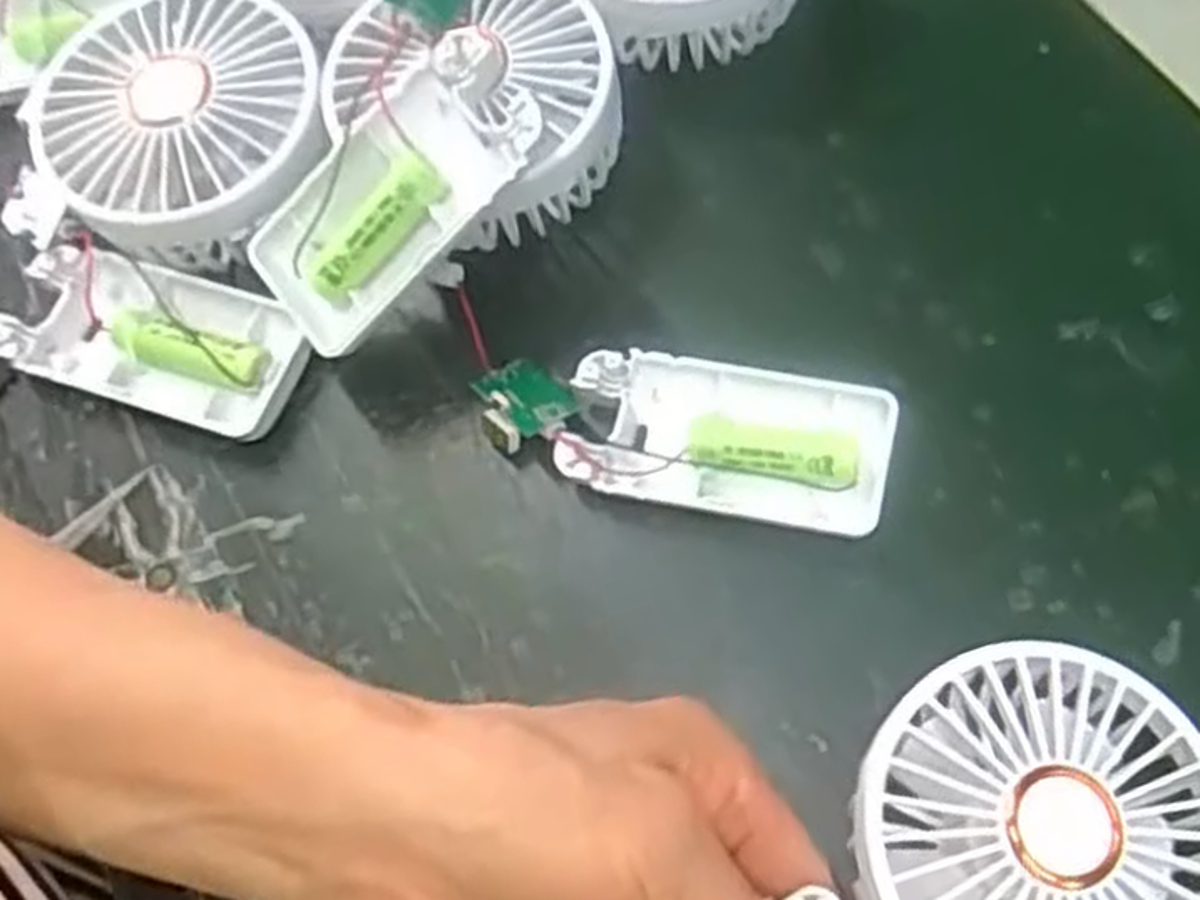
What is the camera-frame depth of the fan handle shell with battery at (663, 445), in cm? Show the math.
Edge pixels: (479, 393), (891, 466)
True span parallel to the image plane ≈ 12.2 cm
Span in pixels = √((891 - 479)² + (466 - 393)²) = 418 px
Focal length ≈ 1220 px
Distance = focal length · true span / span in pixels = 1220 · 12.2 / 418 = 35.6 cm
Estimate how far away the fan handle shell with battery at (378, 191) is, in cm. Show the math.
Edge pixels: (525, 92), (296, 323)
True span parallel to the image plane ≈ 9.2 cm
Span in pixels = √((525 - 296)² + (323 - 92)²) = 325 px
Distance = focal length · true span / span in pixels = 1220 · 9.2 / 325 = 34.5 cm
